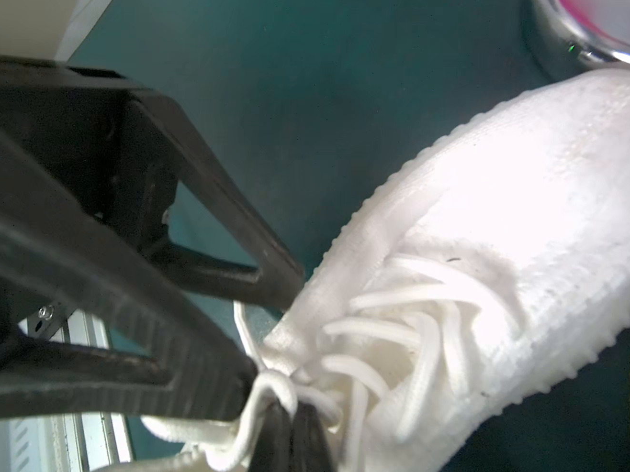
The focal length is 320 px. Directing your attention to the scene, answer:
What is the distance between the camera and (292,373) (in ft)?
0.31

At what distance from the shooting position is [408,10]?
8.38 inches

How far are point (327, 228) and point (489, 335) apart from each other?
0.11 metres

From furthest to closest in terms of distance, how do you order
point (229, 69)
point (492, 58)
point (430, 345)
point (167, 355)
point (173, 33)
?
point (173, 33) > point (229, 69) > point (492, 58) > point (430, 345) > point (167, 355)

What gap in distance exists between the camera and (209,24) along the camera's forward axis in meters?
0.31

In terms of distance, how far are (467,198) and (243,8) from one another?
274 millimetres

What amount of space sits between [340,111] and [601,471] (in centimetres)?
19.3

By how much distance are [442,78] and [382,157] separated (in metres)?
0.05

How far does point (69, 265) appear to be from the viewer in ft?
0.20

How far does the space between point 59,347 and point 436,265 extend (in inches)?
4.35

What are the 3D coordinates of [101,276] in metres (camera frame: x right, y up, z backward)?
(-0.044, -0.008, -0.062)

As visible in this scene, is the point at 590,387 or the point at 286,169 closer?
the point at 590,387

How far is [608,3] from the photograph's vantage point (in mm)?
144

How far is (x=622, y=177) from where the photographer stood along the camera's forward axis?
10.7cm

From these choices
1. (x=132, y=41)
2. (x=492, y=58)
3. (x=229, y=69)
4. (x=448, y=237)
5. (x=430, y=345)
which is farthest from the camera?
(x=132, y=41)

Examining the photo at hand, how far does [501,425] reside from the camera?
13.3cm

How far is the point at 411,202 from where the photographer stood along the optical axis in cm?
12.5

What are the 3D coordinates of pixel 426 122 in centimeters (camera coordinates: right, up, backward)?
(5.9, 5.8, -18.5)

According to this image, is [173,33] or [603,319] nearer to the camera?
[603,319]

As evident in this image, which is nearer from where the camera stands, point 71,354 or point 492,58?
point 71,354

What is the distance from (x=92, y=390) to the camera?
73 millimetres

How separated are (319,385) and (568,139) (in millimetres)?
110

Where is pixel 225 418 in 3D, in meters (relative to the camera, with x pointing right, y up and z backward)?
(-0.024, -0.044, -0.080)
